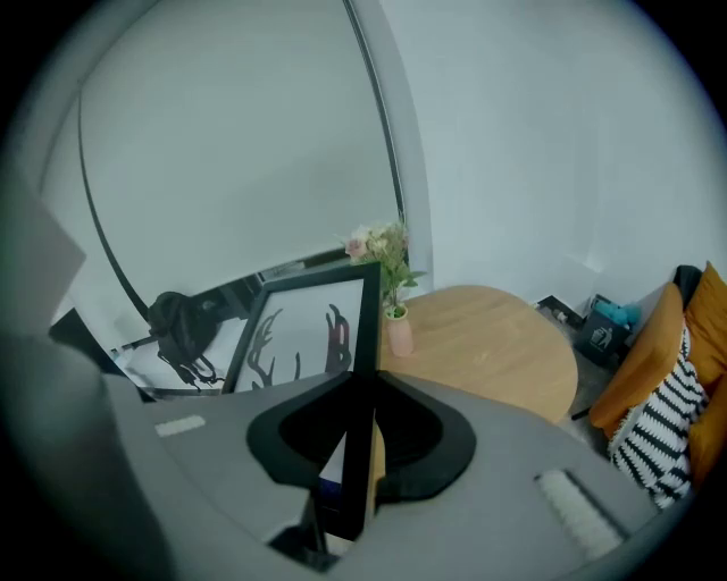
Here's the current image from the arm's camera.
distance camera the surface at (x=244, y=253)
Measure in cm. Roughly 62.6 centimetres.
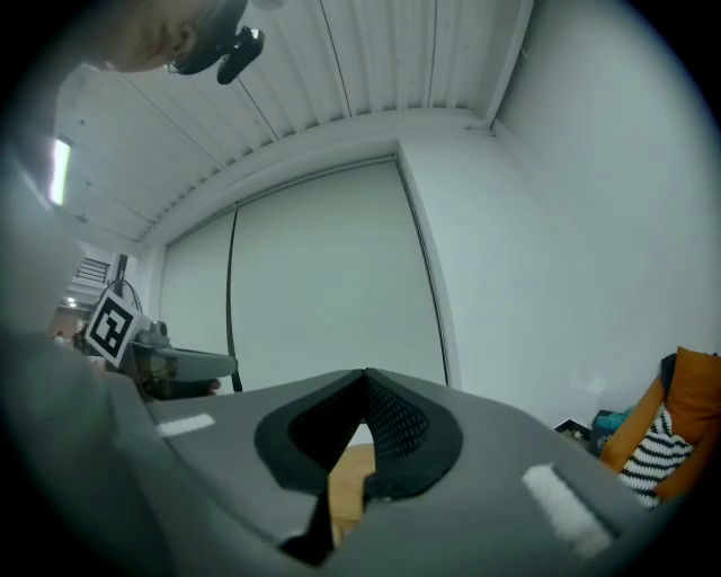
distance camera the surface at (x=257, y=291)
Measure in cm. Roughly 133.3 centimetres.
